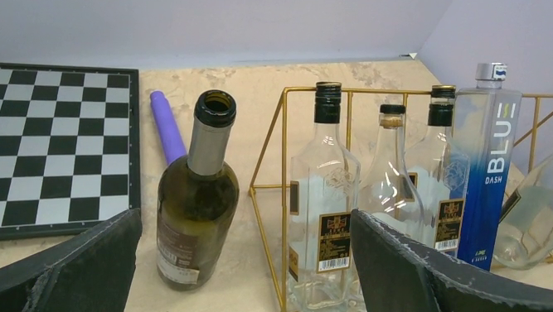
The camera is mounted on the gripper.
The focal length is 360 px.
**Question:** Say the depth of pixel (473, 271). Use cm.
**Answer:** 8.5 cm

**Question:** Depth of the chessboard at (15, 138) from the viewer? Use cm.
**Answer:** 47.9 cm

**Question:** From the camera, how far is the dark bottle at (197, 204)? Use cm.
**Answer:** 29.7 cm

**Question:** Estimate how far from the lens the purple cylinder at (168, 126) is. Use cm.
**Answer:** 55.2 cm

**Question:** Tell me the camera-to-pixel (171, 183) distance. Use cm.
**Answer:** 29.9 cm

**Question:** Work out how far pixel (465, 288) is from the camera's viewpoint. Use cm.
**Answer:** 7.2 cm

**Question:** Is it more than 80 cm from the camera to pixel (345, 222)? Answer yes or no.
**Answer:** No

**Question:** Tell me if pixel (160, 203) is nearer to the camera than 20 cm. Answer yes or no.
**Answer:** No

